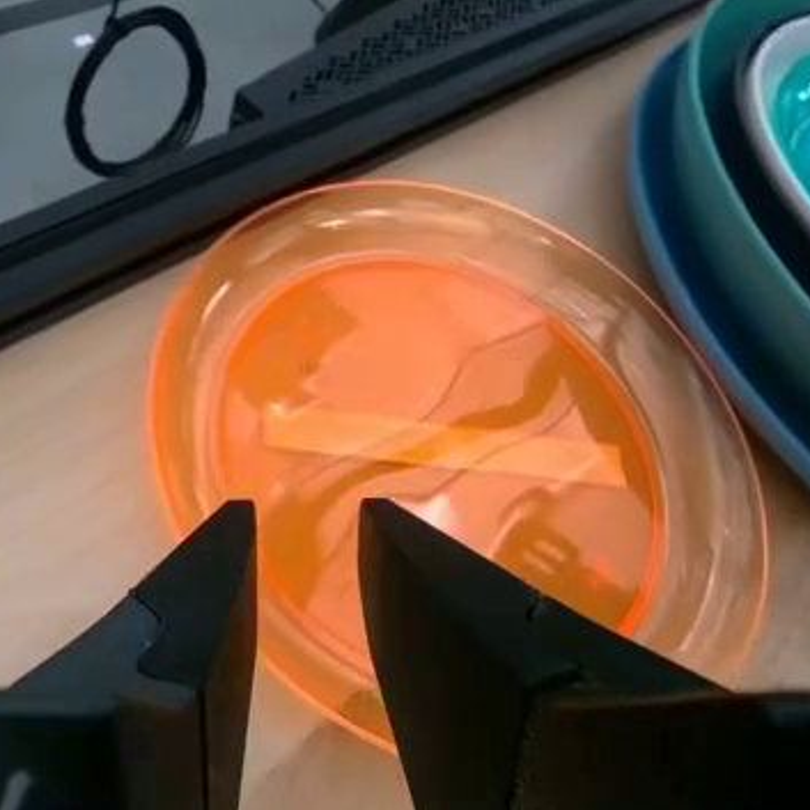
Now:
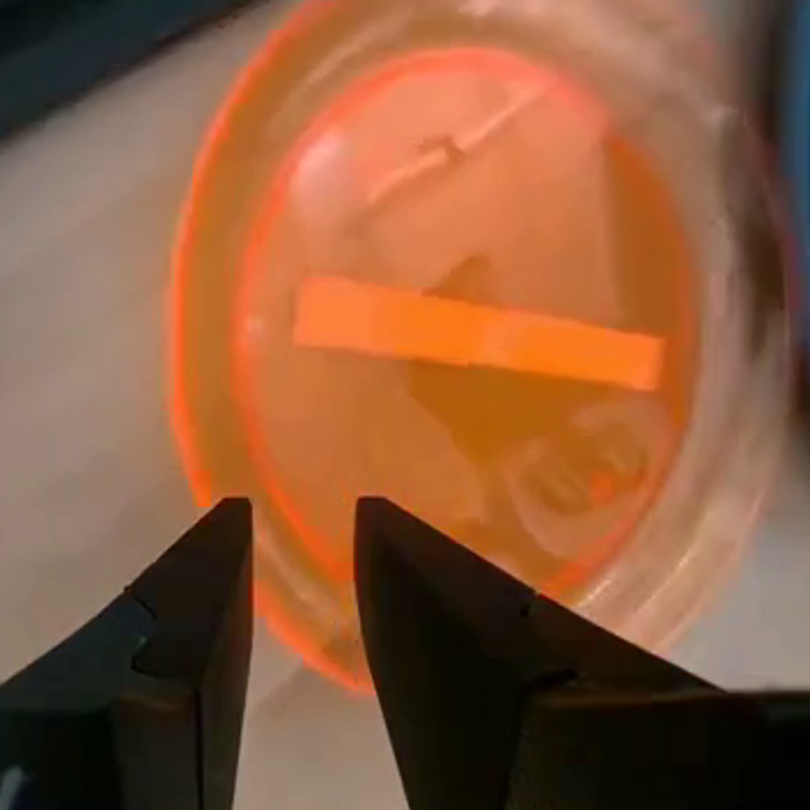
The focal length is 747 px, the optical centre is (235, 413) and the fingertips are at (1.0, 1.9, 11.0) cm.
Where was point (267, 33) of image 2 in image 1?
[210, 259]
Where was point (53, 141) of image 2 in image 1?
[32, 347]
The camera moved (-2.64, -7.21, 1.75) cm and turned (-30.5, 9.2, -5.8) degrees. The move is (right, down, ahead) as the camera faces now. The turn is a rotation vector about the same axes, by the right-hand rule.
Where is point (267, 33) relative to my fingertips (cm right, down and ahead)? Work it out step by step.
Match in image 1: (210, 259)
Lens distortion: small
Without the rotation = (210, 259) rotated by (30.5, -9.2, 5.8) degrees = (104, -283)
Shift in y = -283 − 33 = -316 px
Pixels from centre = -283 − 413 = -696 px
Depth = (focal length × move down − pixels from centre × move ahead) / shift = (747 × (-7.21) − (-696) × 1.75) / (-316) = (-5385.87 − (-1218)) / (-316) = -4167.87 / (-316) = 13.2 cm
Right of the camera = (x − centre x) × depth / focal length = (267 − 235) × 13.2 / 747 = 0.6 cm
Down from the camera = (y − centre y) × depth / focal length = (33 − 413) × 13.2 / 747 = -6.7 cm
From the fingertips = (right, down, depth) − fingertips = (0.6, -6.7, 13.2) − (1.0, 1.9, 11.0) = (-0.4, -8.6, 2.2) cm
Between the fingers? no
